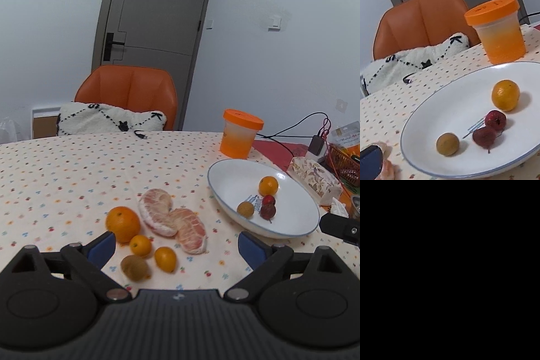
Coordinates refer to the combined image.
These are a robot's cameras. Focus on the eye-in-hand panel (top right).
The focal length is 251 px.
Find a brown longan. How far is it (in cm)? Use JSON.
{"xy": [448, 143], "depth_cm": 28.2}
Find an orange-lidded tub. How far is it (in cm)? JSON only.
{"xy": [498, 31], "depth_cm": 43.6}
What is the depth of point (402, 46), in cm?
106.4
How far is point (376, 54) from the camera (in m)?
1.04
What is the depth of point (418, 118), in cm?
33.9
